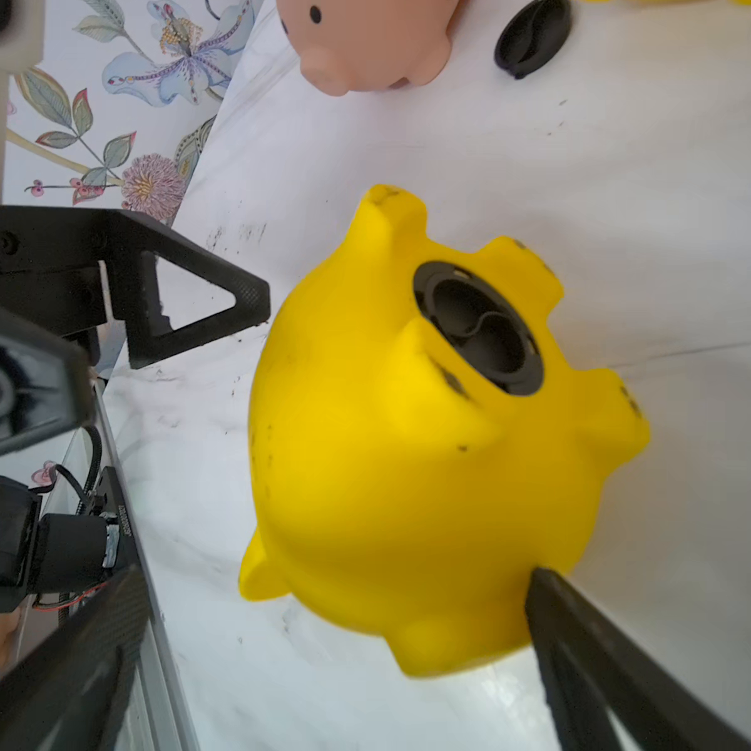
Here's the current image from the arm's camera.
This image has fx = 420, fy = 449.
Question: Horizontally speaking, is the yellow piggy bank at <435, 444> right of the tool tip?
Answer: Yes

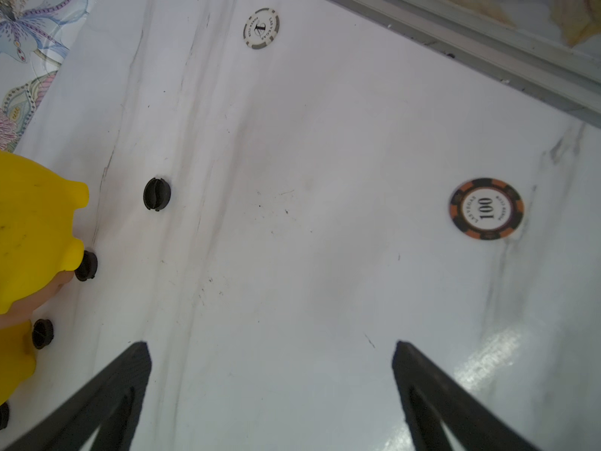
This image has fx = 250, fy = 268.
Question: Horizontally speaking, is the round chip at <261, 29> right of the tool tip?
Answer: No

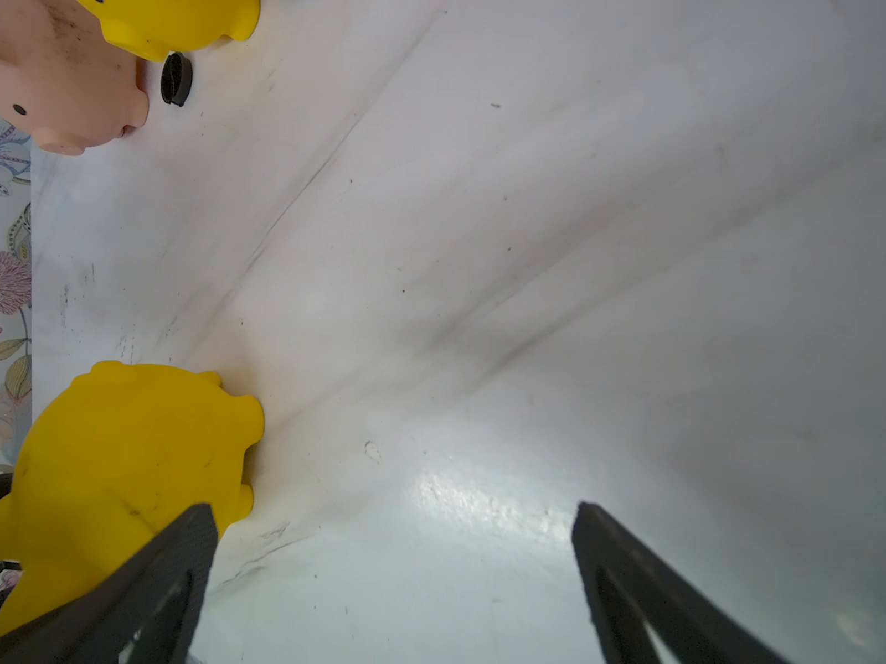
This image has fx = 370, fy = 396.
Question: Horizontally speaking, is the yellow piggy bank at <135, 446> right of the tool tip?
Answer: No

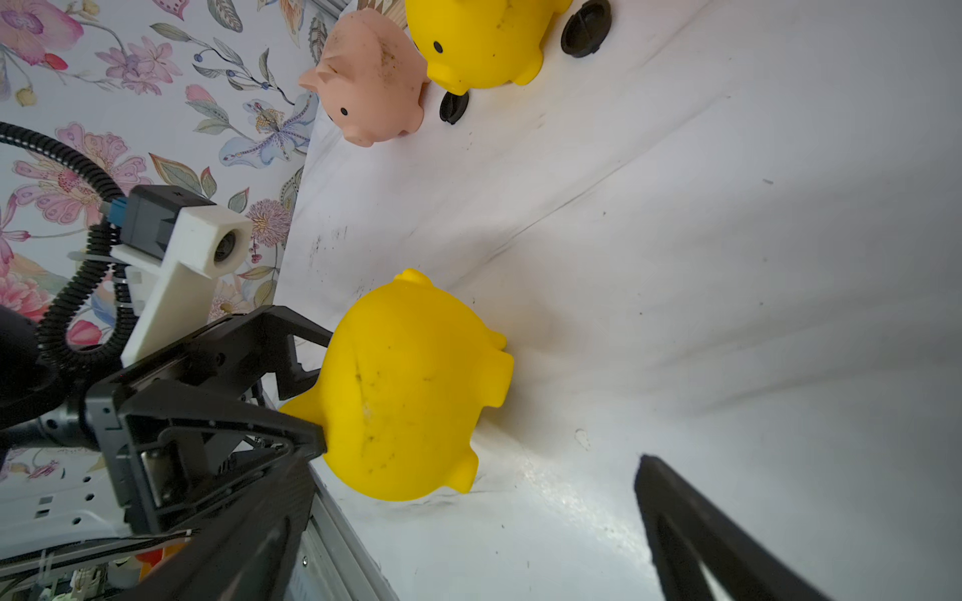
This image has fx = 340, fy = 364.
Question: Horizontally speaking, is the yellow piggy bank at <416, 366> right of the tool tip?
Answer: No

